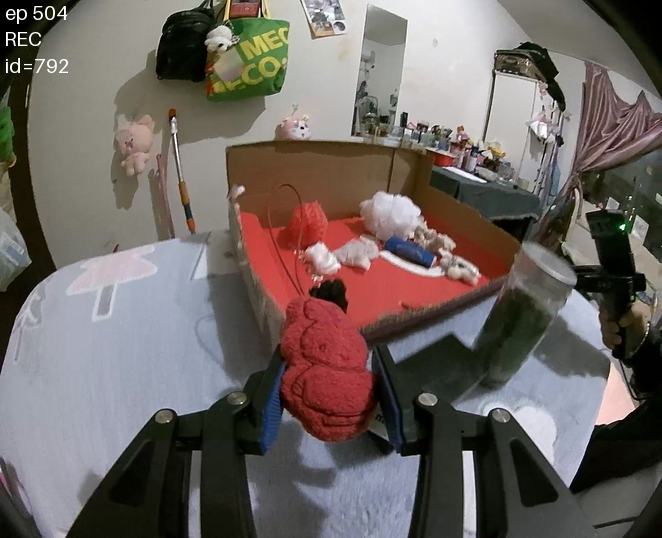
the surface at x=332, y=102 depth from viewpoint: 1036 millimetres
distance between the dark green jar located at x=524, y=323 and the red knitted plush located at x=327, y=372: 160 millimetres
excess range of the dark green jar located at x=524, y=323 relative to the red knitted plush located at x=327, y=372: 61 millimetres
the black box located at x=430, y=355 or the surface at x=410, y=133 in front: the black box located at x=430, y=355
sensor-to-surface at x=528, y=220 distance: 1410 millimetres
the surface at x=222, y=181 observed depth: 1050 millimetres
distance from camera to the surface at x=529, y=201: 1235 millimetres
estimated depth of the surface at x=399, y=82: 1078 millimetres
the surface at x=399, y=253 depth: 352 millimetres
